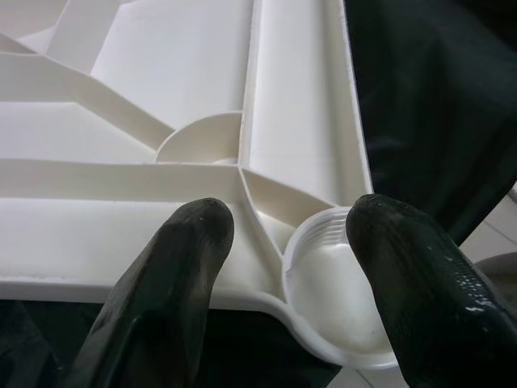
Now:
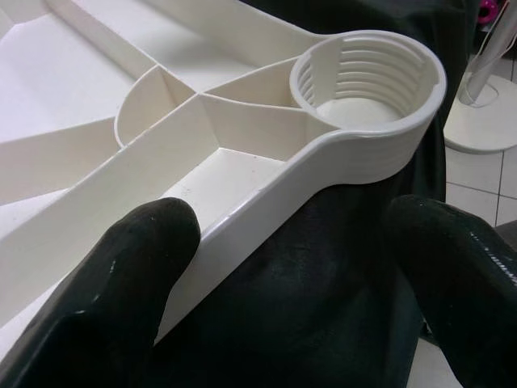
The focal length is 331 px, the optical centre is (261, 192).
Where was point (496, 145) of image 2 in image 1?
out of view
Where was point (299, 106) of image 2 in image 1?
moved
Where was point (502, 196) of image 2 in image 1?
out of view
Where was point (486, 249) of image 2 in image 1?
on the gripper
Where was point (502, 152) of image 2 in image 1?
out of view
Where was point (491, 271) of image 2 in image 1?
on the gripper
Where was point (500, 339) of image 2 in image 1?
on the gripper
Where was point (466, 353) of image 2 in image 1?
on the gripper
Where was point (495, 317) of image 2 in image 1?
on the gripper
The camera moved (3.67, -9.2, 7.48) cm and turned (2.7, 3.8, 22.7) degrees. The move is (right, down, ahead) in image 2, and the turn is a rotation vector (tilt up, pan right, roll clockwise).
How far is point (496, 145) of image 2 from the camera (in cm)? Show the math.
Match in image 1: out of view, so can't triangulate
Estimated depth ~ 88.7 cm
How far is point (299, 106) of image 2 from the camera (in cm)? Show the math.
Match in image 1: it moved, so can't triangulate
Estimated depth ~ 13.0 cm
